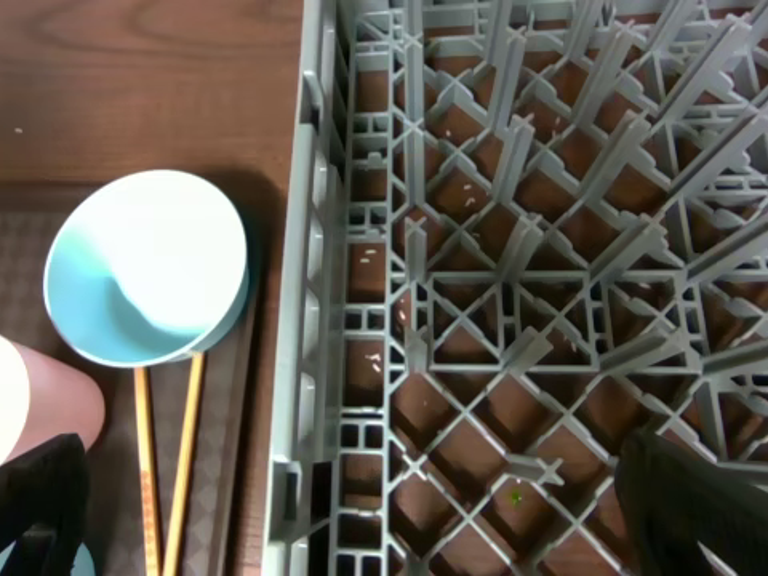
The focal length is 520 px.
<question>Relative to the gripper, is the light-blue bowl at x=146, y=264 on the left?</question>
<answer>yes</answer>
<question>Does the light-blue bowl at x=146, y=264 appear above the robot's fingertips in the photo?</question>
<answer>yes</answer>
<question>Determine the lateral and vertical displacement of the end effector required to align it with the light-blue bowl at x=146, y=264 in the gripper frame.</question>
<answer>13.7cm to the left; 5.7cm down</answer>
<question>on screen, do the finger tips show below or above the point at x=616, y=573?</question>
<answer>above</answer>
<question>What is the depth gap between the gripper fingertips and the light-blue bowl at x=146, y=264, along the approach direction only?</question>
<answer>about 24.1cm</answer>
